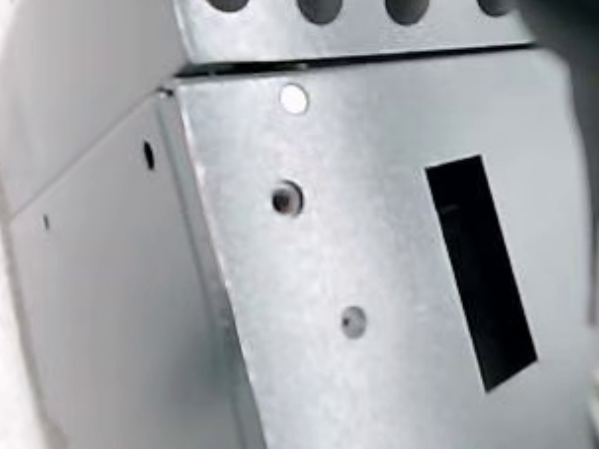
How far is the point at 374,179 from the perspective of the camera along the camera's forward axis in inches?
9.66

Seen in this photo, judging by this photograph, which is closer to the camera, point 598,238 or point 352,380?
point 598,238

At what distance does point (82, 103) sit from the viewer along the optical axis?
1.004ft

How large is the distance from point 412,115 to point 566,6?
0.673 ft

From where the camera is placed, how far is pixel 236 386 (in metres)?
0.212

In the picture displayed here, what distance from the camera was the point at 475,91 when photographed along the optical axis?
0.923ft

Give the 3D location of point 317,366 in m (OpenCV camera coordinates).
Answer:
(0.007, 0.050, 0.219)

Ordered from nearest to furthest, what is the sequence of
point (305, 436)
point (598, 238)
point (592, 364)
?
point (598, 238) → point (305, 436) → point (592, 364)

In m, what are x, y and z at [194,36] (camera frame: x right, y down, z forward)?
(-0.034, -0.062, 0.210)

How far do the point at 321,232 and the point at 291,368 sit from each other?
50 millimetres

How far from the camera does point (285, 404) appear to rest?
21.1cm

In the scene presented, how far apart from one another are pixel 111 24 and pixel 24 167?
0.758 ft

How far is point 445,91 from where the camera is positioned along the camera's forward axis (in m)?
0.272

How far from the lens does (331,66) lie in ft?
0.810

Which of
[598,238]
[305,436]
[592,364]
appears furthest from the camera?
[592,364]

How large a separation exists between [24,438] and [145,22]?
47.1 cm

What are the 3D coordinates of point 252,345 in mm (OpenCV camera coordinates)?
(-15, 40, 210)

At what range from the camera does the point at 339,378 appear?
0.222 m

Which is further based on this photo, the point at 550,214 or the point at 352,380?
the point at 550,214

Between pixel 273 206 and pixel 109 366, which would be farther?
pixel 109 366

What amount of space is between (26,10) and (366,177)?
23.3 centimetres

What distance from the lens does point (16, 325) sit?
1.947ft

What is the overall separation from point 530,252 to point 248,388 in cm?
15.1
